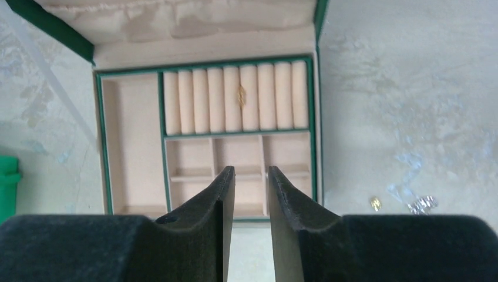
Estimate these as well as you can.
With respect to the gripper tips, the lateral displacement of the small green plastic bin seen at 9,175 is 31 cm to the left.
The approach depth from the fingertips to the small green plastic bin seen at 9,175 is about 9 cm.
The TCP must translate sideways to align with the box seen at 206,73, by 4 cm to the left.
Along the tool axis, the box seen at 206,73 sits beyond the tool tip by 13 cm.
